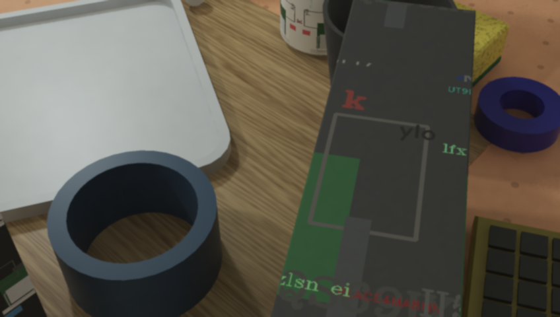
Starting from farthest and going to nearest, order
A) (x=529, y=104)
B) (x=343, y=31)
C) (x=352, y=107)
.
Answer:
(x=529, y=104) > (x=343, y=31) > (x=352, y=107)

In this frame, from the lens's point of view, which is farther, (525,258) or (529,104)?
(529,104)

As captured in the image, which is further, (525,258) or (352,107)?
(525,258)

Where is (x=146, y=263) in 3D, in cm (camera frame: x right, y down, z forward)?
(-7.2, 5.7, 38.8)

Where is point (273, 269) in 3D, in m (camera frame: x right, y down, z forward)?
(-0.004, 0.069, 0.442)

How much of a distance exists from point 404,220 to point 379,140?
44mm

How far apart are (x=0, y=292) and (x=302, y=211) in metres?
0.14

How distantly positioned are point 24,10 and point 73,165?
0.19m

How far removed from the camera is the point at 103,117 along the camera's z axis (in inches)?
21.12

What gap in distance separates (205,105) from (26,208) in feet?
0.50

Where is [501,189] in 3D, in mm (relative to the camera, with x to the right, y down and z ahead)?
(153, 21, 491)

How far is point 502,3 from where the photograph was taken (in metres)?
0.65

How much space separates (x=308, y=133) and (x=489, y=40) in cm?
15.6

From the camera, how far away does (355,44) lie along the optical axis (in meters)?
0.35

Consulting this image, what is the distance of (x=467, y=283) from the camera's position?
422 mm

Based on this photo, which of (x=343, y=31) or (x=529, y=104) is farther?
(x=529, y=104)

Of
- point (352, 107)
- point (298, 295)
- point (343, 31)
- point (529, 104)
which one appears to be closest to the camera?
point (298, 295)

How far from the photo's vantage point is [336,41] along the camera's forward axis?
44.3 cm

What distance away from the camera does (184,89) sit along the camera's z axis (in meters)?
0.56

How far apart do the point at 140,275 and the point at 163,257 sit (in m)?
0.02

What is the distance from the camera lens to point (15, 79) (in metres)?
0.57

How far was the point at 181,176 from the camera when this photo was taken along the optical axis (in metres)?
0.43

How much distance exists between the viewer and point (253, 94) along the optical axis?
0.56m
